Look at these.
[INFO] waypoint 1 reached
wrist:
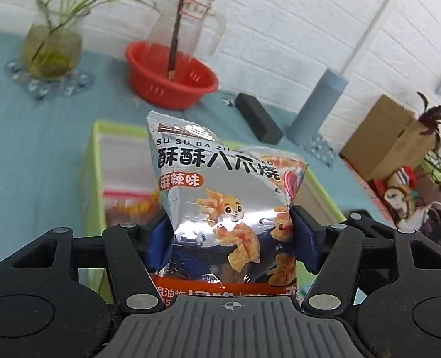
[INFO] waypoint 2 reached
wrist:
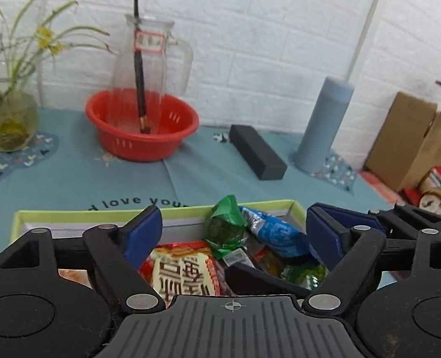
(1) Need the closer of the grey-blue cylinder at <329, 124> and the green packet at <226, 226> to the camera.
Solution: The green packet.
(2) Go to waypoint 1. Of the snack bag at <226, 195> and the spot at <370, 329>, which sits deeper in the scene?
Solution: The snack bag at <226, 195>.
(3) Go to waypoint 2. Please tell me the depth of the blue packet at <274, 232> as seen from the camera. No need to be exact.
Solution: Roughly 28 cm.
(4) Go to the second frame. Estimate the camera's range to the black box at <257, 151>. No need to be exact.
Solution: Roughly 55 cm.
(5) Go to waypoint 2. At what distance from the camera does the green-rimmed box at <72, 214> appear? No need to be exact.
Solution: Roughly 24 cm.
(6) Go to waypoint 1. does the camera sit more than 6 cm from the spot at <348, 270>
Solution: Yes.
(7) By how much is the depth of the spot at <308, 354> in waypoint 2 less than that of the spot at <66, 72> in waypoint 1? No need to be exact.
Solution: 40 cm.
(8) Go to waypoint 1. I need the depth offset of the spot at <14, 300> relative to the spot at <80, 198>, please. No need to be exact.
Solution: Roughly -27 cm.
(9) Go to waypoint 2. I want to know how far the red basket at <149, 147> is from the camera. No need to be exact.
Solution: Roughly 45 cm.
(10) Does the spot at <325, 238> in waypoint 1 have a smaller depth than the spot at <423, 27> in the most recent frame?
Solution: Yes.
